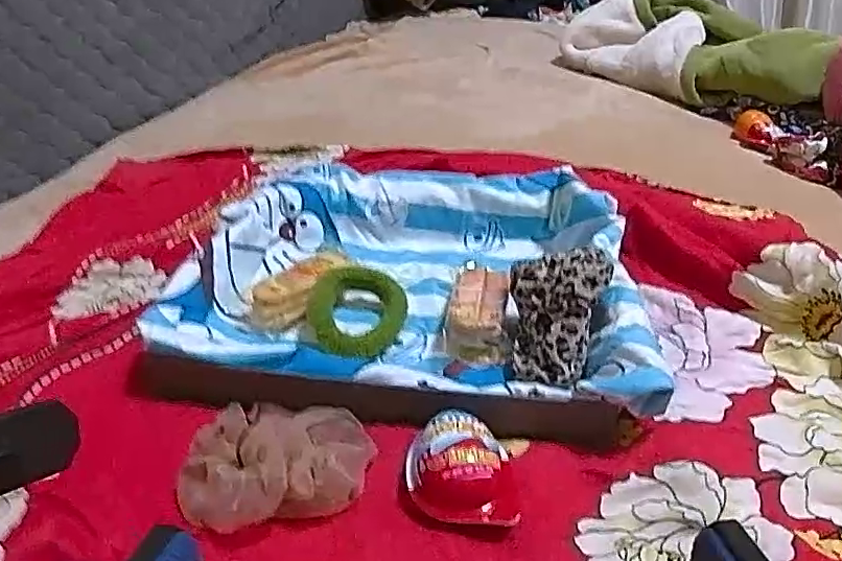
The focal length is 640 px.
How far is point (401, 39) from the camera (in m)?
1.311
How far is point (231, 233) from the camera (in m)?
0.473
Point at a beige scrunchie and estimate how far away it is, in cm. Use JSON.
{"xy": [275, 461], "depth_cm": 29.9}
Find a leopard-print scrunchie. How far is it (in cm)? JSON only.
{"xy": [557, 309], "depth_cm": 38.5}
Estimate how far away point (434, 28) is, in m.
1.441
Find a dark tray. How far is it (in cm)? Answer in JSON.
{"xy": [353, 398], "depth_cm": 37.4}
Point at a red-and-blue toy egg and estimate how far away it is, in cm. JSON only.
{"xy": [465, 466], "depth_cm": 30.9}
